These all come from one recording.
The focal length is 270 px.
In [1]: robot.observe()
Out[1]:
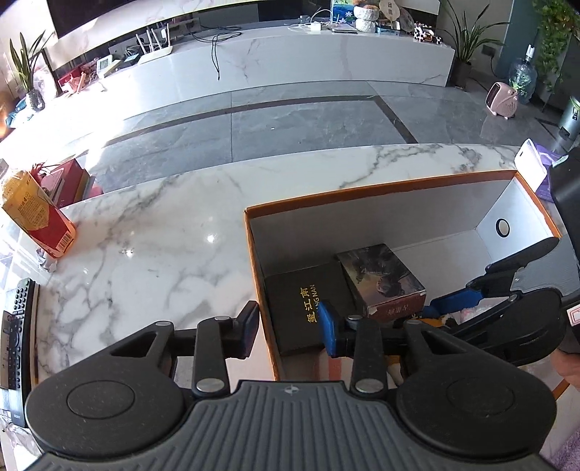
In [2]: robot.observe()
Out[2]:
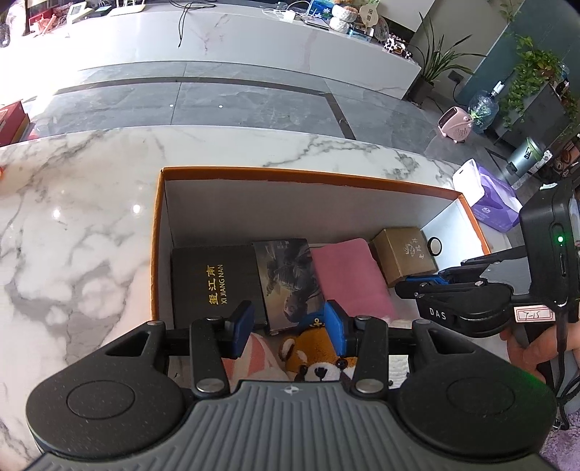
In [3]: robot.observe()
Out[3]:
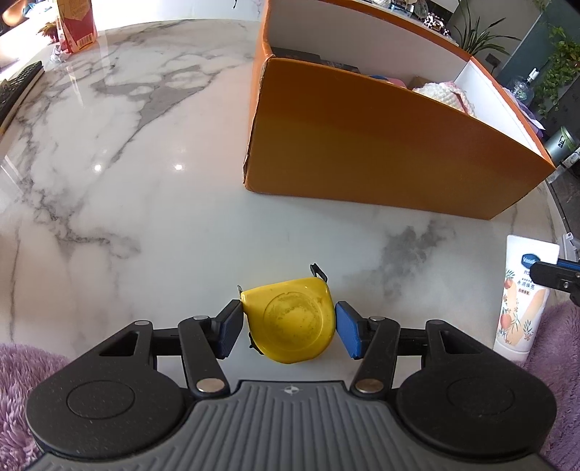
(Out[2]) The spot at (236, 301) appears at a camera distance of twenty-one centimetres.
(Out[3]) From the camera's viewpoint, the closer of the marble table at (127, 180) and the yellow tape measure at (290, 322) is the yellow tape measure.
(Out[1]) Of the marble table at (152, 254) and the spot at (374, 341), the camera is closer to the spot at (374, 341).
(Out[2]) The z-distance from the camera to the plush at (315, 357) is eighteen centimetres.
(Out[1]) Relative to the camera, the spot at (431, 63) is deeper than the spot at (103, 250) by ninety-five centimetres.
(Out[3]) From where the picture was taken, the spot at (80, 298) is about fifteen centimetres away.
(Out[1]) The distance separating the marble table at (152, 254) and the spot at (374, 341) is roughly thirty centimetres.
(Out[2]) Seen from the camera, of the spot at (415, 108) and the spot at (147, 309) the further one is the spot at (415, 108).
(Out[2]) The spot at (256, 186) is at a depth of nineteen centimetres.
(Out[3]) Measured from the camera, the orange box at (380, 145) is sixteen centimetres away.
